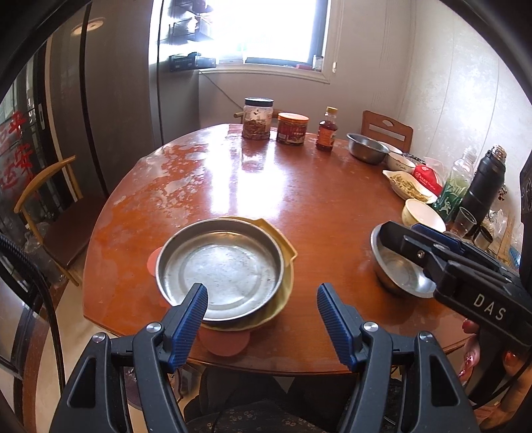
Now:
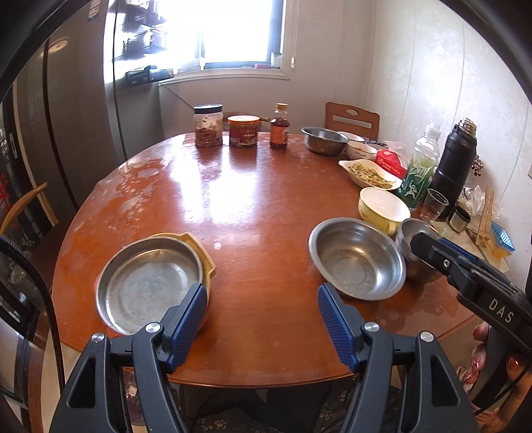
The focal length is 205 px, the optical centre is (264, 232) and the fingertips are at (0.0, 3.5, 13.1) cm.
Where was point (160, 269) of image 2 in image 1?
[228, 252]
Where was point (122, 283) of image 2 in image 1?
[183, 262]
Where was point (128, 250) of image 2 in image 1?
[191, 228]
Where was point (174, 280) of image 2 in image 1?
[245, 264]
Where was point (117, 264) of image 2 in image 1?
[178, 242]
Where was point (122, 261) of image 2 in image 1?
[184, 240]
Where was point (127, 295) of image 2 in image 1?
[190, 275]
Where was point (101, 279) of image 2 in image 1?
[161, 255]
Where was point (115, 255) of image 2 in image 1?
[177, 232]
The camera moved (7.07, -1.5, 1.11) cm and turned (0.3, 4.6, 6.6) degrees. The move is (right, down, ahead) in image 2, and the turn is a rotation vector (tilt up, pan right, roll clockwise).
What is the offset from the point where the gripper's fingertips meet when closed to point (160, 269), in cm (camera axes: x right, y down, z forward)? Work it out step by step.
Same point in image 1: (228, 252)
Lens distortion: too large to triangulate
Estimated depth ~ 23.2 cm
Right of the camera ~ -13.0 cm
Down from the camera ~ 4.6 cm
From the fingertips = (right, down, depth) - fingertips = (-13.0, 4.6, 23.2) - (0.0, 3.5, 13.1) = (-13.0, 1.1, 10.1) cm
Between the fingers? no
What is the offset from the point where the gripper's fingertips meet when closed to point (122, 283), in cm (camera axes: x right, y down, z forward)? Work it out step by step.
Same point in image 1: (183, 262)
Lens distortion: too large to triangulate
Estimated depth ~ 20.6 cm
Right of the camera ~ -17.8 cm
Down from the camera ~ 6.4 cm
From the fingertips = (right, down, depth) - fingertips = (-17.8, 6.4, 20.6) - (0.0, 3.5, 13.1) = (-17.8, 2.9, 7.5) cm
Between the fingers? no
